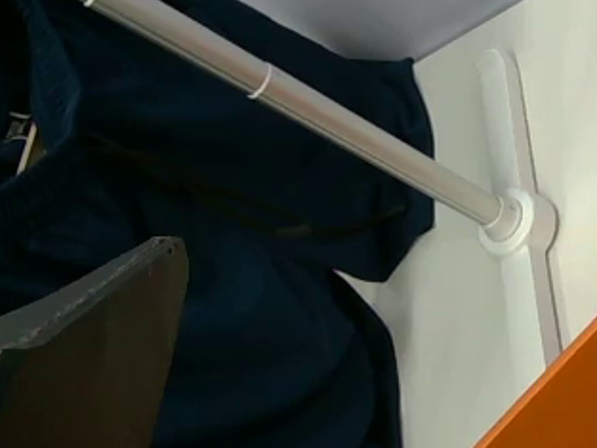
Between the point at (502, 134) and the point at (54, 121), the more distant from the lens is the point at (502, 134).
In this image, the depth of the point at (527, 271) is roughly 528 mm.
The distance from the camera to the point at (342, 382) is 557 mm.
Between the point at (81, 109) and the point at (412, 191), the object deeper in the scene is the point at (412, 191).
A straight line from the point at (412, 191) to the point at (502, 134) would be 106 mm long.
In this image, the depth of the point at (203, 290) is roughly 491 mm.
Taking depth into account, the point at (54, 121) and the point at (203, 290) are 140 mm apart.
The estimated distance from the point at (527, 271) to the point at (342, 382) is 157 mm.
